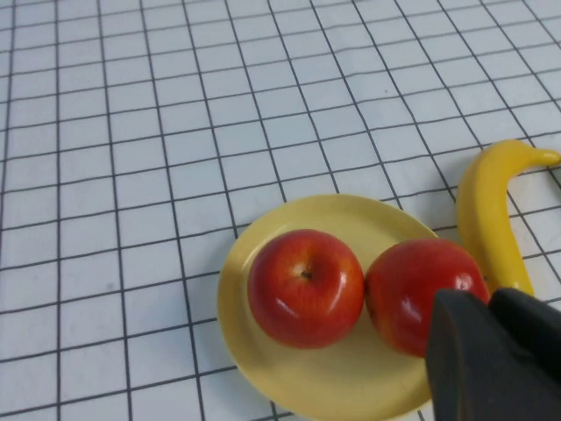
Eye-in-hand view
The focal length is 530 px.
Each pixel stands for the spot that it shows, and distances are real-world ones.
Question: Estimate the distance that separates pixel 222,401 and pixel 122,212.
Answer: 18.7 cm.

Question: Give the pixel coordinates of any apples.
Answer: 305,287

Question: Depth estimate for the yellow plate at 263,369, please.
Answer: 36.9 cm.

